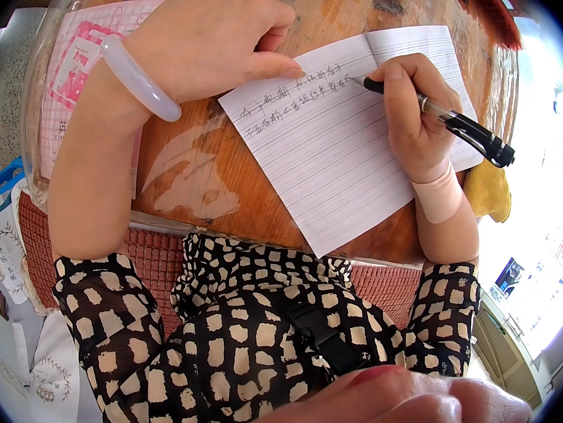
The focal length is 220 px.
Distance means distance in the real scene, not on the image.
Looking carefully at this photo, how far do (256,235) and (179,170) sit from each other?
9.8 centimetres

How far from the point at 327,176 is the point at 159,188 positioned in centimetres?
15.4

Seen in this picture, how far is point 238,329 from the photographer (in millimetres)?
174

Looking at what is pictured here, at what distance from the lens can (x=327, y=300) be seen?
0.762 ft

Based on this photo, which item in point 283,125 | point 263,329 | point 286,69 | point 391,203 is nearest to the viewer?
point 286,69

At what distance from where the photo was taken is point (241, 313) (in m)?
0.191

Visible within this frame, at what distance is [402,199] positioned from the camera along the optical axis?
22.2cm

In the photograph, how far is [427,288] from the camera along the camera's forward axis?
223mm

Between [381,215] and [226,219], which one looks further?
[381,215]

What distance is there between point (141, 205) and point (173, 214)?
3.5cm

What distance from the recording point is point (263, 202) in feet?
0.652

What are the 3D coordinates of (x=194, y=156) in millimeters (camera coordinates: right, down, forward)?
(-73, -47, 168)

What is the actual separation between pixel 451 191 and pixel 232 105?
0.215 m

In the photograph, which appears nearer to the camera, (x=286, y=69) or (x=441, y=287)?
(x=286, y=69)

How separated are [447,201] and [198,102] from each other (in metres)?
0.245

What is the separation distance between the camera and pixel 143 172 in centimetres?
16.4

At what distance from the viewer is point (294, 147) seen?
6.91 inches

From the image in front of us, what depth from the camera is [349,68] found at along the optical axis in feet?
0.495

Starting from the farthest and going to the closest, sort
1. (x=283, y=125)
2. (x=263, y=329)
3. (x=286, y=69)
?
1. (x=263, y=329)
2. (x=283, y=125)
3. (x=286, y=69)

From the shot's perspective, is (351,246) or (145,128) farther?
(351,246)

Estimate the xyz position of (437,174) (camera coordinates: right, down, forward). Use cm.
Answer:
(13.4, -3.2, 14.8)

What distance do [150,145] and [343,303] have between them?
0.254 meters

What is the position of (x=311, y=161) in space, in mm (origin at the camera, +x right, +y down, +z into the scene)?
(26, -44, 184)
